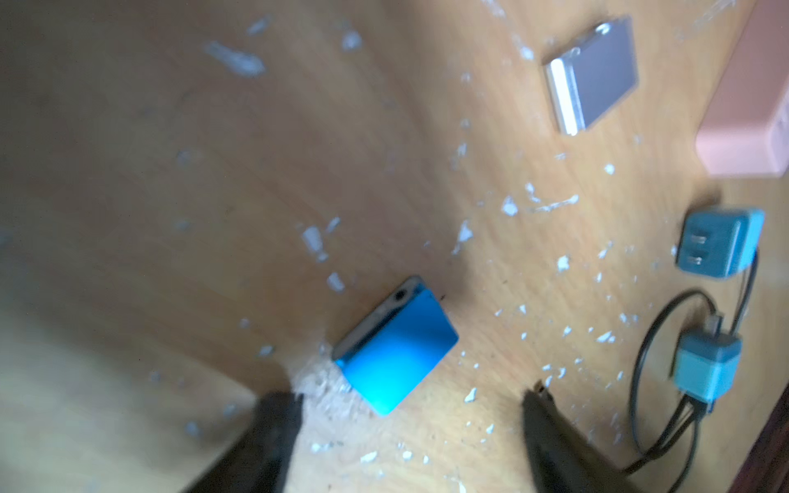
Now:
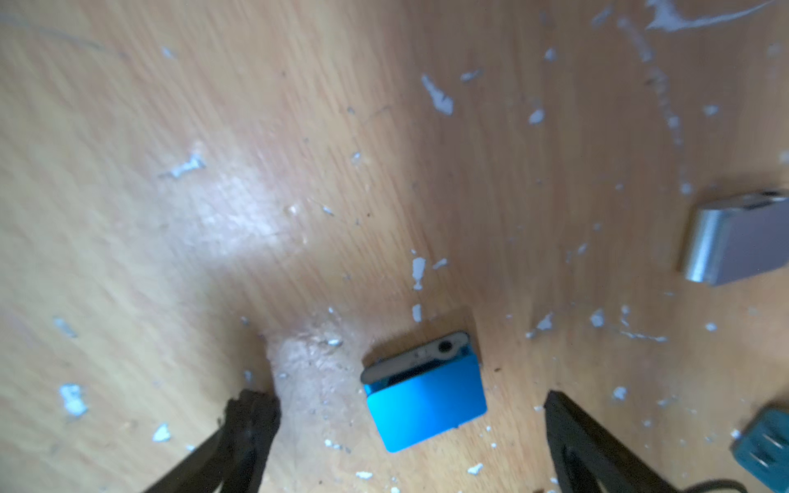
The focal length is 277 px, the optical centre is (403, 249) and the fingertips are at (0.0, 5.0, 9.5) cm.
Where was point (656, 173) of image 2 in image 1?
[493, 50]
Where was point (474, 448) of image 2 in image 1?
[459, 377]
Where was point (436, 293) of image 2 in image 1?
[344, 254]
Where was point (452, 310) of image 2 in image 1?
[370, 263]
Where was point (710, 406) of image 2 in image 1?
[643, 236]
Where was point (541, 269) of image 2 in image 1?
[434, 185]
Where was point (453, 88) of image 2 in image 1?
[251, 44]
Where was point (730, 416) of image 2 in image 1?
[663, 237]
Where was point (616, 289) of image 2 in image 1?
[512, 172]
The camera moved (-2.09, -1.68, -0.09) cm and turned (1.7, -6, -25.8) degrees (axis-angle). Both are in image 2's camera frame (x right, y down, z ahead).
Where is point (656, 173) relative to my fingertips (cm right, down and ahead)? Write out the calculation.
In image 1: (493, 50)
Lens distortion: small, but non-square pixels can throw off triangulation
Estimated depth: about 9.9 cm
Right of the camera = (x - centre x) * depth / focal length = (656 - 403) * 9.9 / 277 = 9.0 cm
Down from the camera = (y - centre y) * depth / focal length = (173 - 249) * 9.9 / 277 = -2.7 cm
From the fingertips = (right, down, depth) - fingertips = (9.0, -2.7, 9.9) - (0.0, 5.0, 9.5) = (9.0, -7.7, 0.4) cm
Is that point where the fingertips would close? no
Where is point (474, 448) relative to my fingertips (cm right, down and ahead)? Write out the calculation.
In image 1: (459, 377)
Lens distortion: small, but non-square pixels can throw off triangulation
Estimated depth: about 12.7 cm
Right of the camera: about 3.2 cm
Down from the camera: about 8.5 cm
From the fingertips = (right, down, depth) - fingertips = (3.2, 8.5, 12.7) - (0.0, 5.0, 9.5) = (3.2, 3.5, 3.2) cm
Is that point where the fingertips would close? no
